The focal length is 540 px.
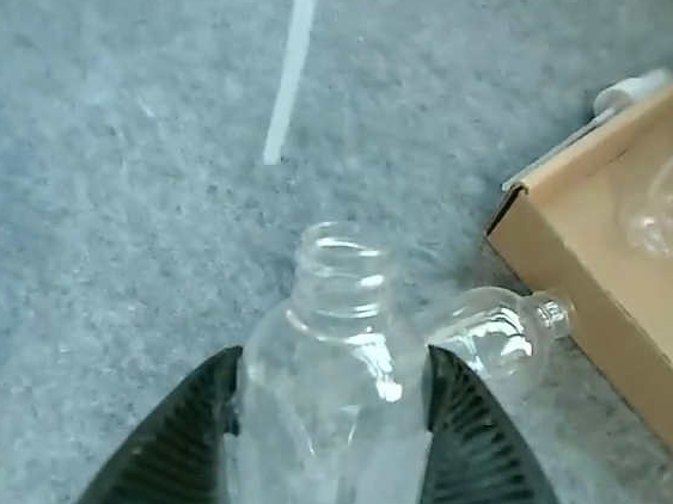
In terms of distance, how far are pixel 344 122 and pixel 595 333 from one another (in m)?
0.150

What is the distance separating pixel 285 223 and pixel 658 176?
18.2 cm

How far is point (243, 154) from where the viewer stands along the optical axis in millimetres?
258

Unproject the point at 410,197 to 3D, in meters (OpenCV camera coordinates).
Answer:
(0.035, -0.026, 0.252)

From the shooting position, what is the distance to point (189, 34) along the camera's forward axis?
289 millimetres

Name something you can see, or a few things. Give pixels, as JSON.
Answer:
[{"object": "cardboard box", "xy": [589, 250]}, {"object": "uncapped clear bottle", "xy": [337, 331]}]

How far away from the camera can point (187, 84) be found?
27.3 cm

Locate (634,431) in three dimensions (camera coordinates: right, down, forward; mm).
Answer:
(119, 72, 212)

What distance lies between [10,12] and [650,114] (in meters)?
0.321

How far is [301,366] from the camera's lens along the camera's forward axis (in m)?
0.118

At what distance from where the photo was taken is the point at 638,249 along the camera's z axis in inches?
9.54

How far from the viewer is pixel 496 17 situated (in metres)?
0.301

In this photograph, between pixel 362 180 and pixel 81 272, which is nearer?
pixel 81 272

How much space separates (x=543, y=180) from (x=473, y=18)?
0.134 metres

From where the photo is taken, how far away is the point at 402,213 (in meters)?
0.248

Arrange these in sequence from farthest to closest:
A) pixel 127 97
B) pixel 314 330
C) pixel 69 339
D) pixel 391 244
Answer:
1. pixel 127 97
2. pixel 391 244
3. pixel 69 339
4. pixel 314 330

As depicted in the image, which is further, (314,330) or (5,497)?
(5,497)

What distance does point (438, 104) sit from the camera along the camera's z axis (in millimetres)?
275
